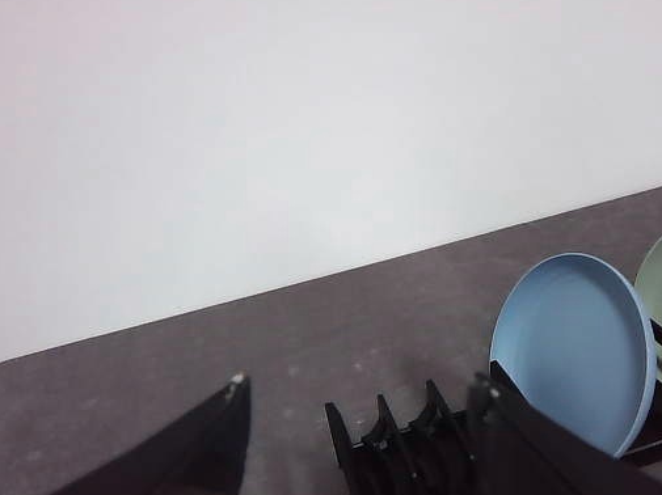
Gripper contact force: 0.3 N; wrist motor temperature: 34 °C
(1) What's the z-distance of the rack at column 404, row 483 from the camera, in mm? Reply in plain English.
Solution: 533 mm, roughly.
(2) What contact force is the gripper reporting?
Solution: The gripper reports a contact force of 0.3 N.
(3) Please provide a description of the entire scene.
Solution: A black slotted rack rests on a dark, brownish-grey surface and holds a light blue plate, with a pale green plate partly visible at the right edge. A plain white area fills the upper part of the view. Two dark, blurred gripper fingers extend into the lower part of the image.
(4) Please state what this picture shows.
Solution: The picture shows a light blue plate standing in a black rack on a dark surface, with part of a pale green plate at the right edge and blurred dark gripper fingers in the foreground.
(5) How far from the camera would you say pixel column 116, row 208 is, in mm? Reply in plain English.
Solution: Estimated at 808 mm.
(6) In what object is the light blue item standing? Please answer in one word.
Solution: Rack
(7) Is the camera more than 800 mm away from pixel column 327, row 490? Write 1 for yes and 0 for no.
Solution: 0
